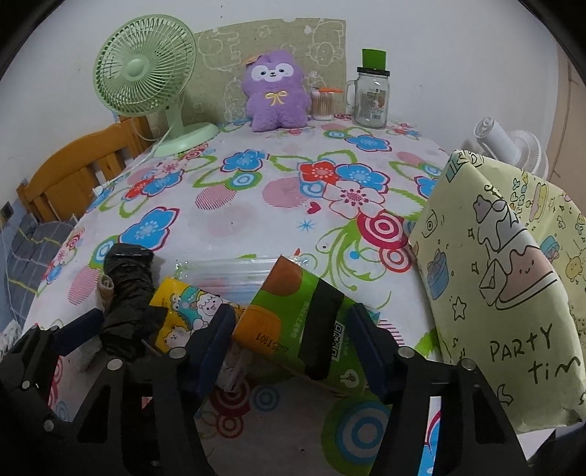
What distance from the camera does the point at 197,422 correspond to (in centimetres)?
9.9

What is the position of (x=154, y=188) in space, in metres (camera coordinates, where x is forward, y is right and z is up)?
(0.299, -0.216, 0.099)

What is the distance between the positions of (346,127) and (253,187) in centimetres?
29.4

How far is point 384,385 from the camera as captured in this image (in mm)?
63

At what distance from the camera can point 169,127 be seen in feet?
1.34

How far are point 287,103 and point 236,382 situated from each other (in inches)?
18.22

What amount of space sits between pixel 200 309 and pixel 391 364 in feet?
0.34

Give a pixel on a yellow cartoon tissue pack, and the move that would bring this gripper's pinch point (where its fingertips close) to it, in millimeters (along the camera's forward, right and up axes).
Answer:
[183,311], offset (-8, -65, 0)

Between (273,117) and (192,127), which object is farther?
(192,127)

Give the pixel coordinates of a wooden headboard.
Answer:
(81, 165)

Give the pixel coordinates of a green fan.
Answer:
(147, 77)

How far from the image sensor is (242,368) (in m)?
0.11

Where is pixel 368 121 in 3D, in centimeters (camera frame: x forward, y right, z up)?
(40.8, 16.7, 27.8)

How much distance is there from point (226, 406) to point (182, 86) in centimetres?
46.9

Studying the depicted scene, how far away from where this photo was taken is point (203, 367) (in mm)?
70

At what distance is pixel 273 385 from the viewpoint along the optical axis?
117 mm

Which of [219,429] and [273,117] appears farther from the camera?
[273,117]

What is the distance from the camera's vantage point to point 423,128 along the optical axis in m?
0.53

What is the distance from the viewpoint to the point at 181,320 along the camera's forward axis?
0.12m

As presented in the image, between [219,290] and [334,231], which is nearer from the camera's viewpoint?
[219,290]

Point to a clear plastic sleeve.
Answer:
(227, 275)
